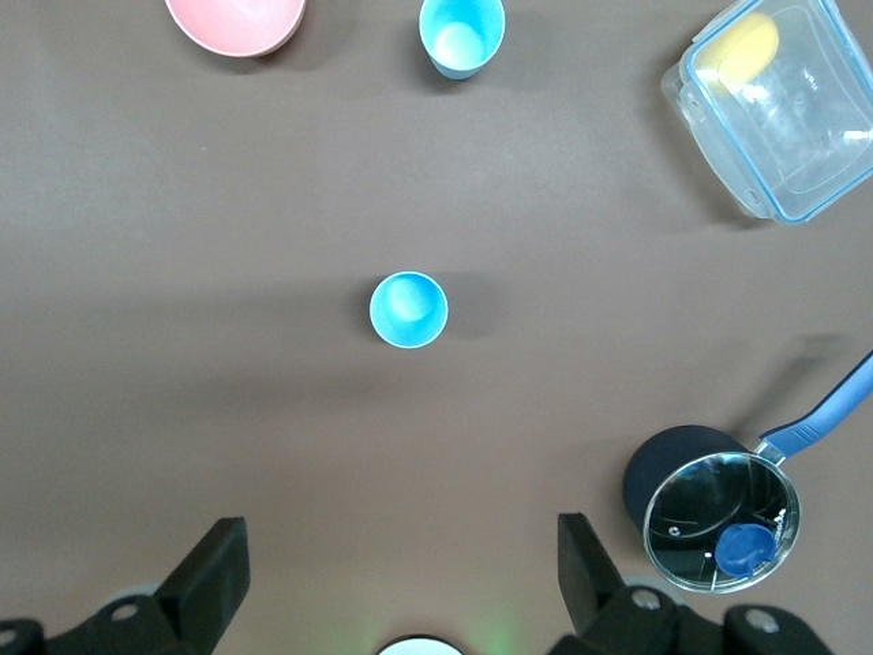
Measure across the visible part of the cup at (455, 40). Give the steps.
Real size ≈ 7.8 cm
Endpoints: (422, 40), (501, 40)
Apparent size = 501 − 422 = 79 px
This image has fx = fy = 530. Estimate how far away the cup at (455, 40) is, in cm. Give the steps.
Distance from the camera = focal length × real size / apparent size = 530 × 7.8 / 79 = 52.3 cm
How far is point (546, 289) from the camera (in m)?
0.60
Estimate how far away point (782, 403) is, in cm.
63.0
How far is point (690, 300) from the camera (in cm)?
60.2
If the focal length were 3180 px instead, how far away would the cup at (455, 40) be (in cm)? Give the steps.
Distance from the camera = focal length × real size / apparent size = 3180 × 7.8 / 79 = 314.0 cm
